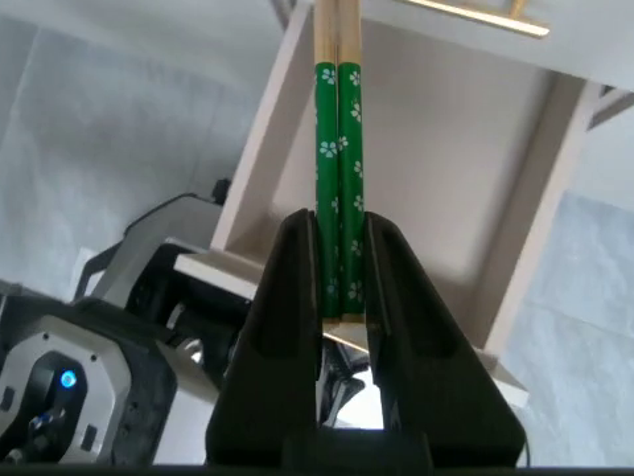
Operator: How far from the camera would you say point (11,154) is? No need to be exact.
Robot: 114 cm.
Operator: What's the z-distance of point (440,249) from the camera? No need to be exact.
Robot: 64 cm.
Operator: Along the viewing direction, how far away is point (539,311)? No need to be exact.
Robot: 96 cm.
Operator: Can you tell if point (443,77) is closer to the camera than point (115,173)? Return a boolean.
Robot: True
